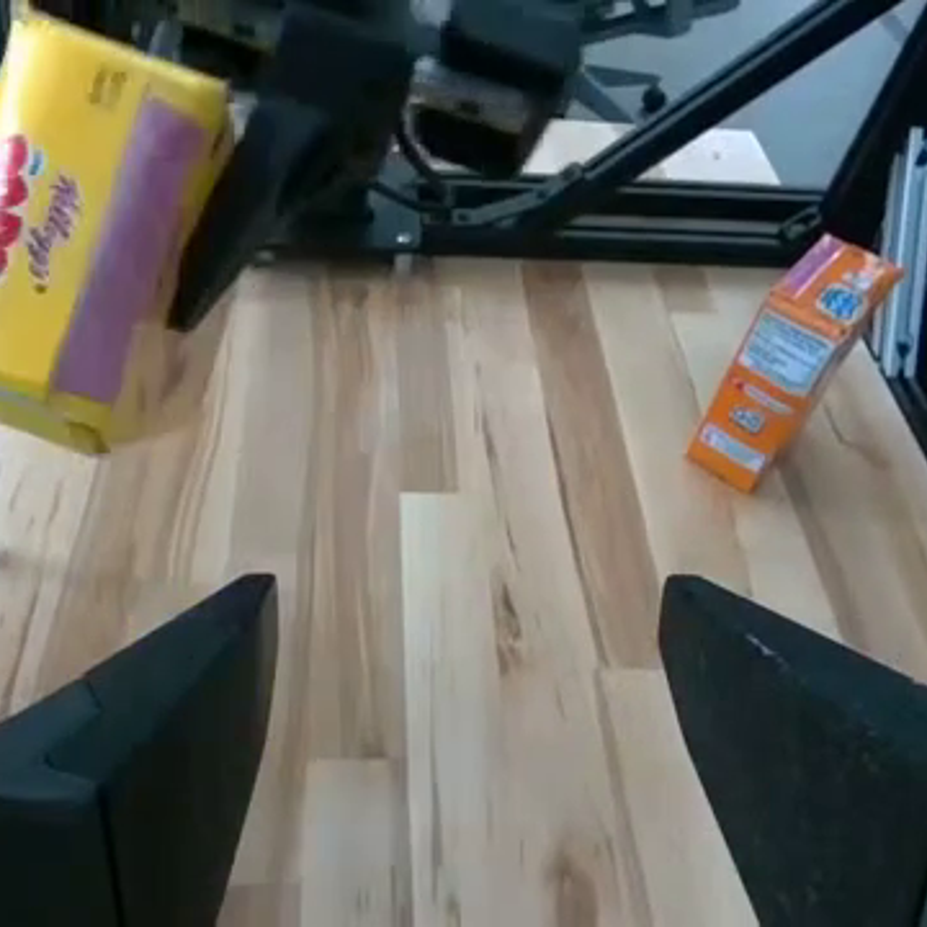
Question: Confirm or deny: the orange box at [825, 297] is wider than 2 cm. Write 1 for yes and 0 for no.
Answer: 1

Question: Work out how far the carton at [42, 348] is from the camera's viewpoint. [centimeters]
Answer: It's about 14.7 cm away.

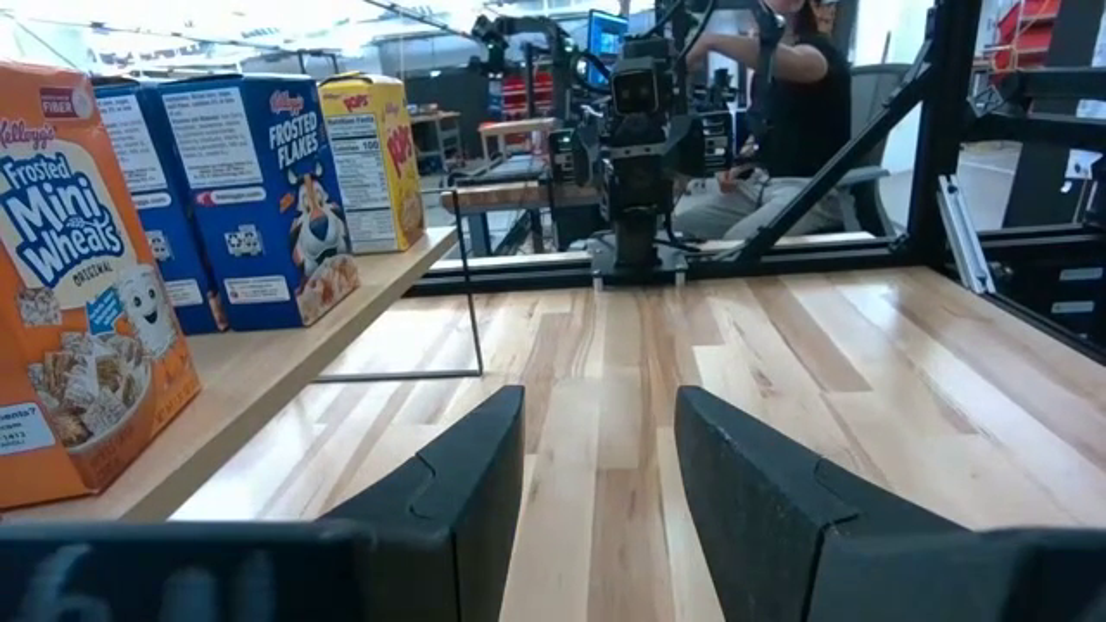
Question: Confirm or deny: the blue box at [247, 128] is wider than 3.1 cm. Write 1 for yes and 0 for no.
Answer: 1

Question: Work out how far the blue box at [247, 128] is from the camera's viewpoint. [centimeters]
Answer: It's about 24.9 cm away.

